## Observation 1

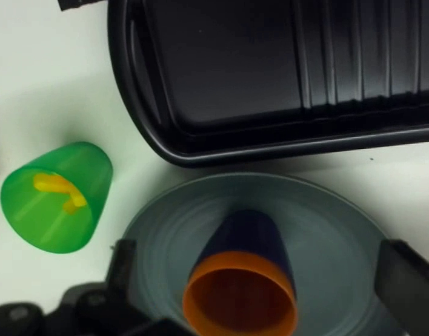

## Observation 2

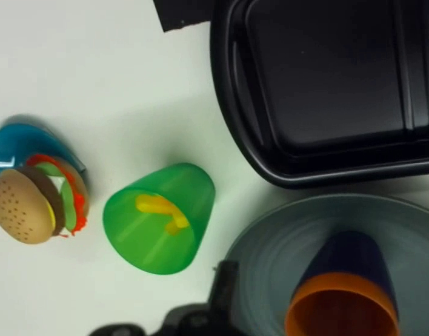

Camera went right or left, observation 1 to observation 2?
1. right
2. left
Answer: 2.
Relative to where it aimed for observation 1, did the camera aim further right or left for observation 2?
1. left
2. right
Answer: 1.
